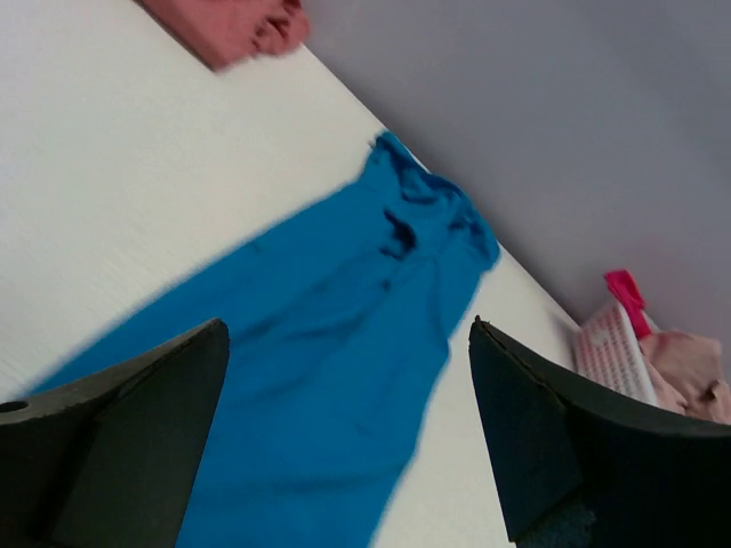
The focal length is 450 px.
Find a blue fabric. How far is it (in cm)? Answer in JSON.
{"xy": [340, 305], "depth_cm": 39.5}
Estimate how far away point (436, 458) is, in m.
0.384
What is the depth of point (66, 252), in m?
0.270
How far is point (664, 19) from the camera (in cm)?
55.0
